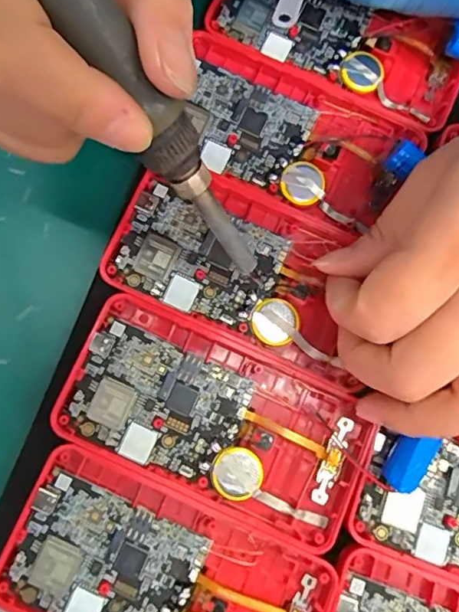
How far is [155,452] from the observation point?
8.12 inches

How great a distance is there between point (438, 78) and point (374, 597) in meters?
0.231

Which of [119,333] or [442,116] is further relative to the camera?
[442,116]

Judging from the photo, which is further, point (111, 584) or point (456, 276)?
point (111, 584)

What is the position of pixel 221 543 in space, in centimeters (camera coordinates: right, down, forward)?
(-0.4, 9.3, 20.7)

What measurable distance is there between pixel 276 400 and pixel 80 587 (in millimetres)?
104

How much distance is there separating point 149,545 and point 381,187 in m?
0.182

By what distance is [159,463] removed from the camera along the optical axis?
206 millimetres

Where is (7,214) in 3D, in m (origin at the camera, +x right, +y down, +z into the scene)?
(-0.103, -0.043, 0.228)

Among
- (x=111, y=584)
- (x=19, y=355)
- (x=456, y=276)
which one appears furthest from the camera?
(x=19, y=355)

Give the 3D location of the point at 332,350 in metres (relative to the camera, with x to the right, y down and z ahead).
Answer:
(0.043, 0.018, 0.223)

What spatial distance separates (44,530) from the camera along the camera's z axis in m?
0.197

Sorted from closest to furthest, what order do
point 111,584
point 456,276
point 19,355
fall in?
point 456,276
point 111,584
point 19,355

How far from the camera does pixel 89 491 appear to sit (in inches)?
7.90

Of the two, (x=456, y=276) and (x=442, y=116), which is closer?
(x=456, y=276)

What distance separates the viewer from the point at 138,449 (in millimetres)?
206

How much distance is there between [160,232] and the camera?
21.9 centimetres

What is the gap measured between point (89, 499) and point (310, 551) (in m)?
0.089

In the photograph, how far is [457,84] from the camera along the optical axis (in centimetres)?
24.3

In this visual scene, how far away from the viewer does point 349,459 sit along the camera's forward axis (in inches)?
8.51

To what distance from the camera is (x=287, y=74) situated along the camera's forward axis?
23.7 cm

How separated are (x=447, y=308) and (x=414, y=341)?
15 millimetres
